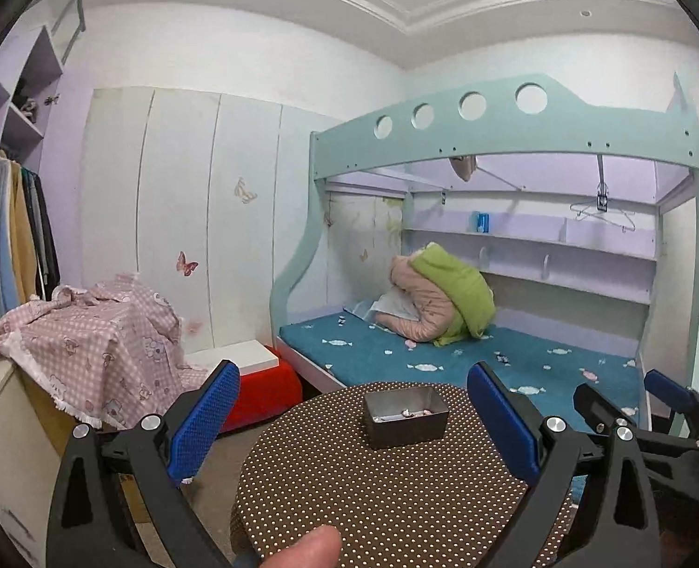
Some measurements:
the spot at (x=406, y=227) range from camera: 88.5 in
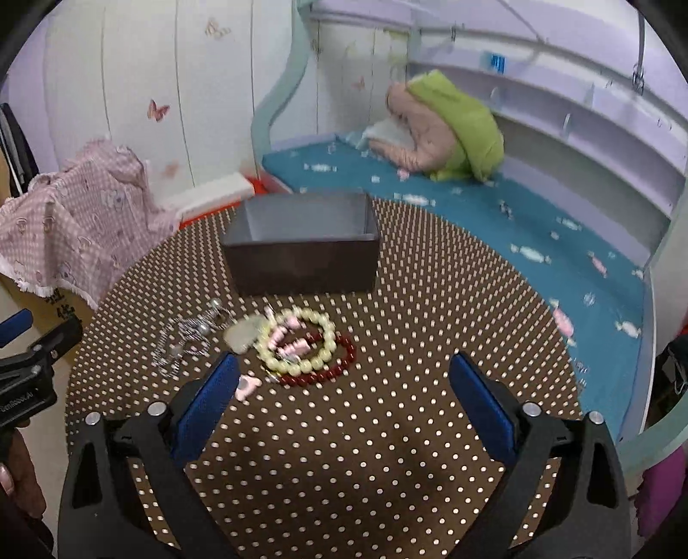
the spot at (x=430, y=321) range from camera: 9.6 in
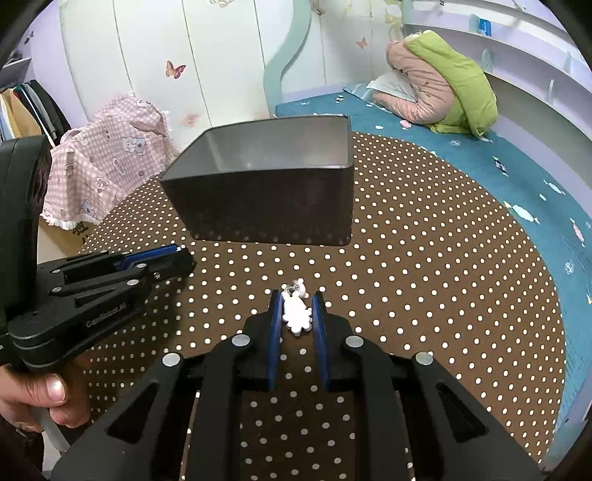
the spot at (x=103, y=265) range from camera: 5.1 in
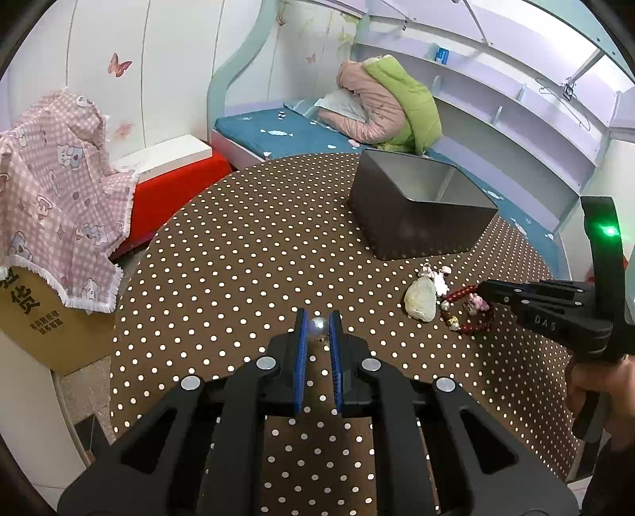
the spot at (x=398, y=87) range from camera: 40.9 in
